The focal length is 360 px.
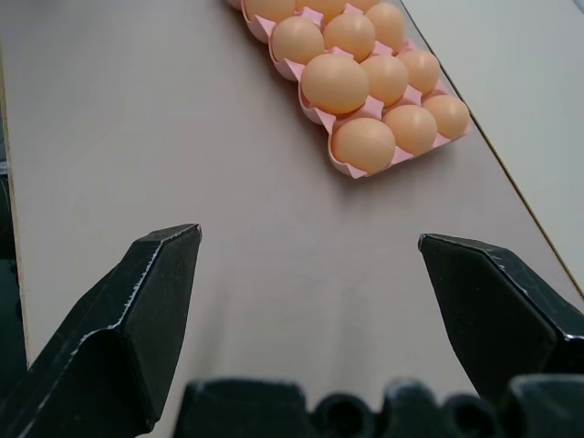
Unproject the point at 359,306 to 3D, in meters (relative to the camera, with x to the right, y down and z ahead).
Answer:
(0.043, 0.053, 0.217)

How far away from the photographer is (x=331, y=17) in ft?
0.98

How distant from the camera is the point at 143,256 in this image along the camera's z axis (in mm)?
69

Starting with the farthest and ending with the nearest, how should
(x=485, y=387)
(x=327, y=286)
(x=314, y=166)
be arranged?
(x=314, y=166) → (x=327, y=286) → (x=485, y=387)

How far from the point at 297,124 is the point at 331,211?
0.08 metres

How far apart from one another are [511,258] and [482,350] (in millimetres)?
21

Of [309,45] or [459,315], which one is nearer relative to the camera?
[459,315]

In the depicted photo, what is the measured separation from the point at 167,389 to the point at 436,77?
11.97 inches

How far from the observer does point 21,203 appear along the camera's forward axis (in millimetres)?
194

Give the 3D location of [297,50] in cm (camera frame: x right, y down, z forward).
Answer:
(0.6, -12.0, 25.7)

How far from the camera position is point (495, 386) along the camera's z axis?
0.231 feet

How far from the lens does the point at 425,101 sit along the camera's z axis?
0.29m

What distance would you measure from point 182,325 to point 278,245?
138 millimetres

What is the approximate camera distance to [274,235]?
22.5 centimetres

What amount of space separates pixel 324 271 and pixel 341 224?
3.9cm

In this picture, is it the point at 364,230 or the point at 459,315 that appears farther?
the point at 364,230

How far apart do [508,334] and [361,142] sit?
187 millimetres

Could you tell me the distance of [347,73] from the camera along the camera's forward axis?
24.5 cm

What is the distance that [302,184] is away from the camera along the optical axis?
0.25 meters

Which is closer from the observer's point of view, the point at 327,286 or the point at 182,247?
the point at 182,247

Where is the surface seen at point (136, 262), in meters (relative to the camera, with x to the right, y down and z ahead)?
(-0.029, 0.008, 0.068)

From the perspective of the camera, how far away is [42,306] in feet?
0.57

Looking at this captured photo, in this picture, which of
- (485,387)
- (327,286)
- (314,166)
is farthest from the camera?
(314,166)
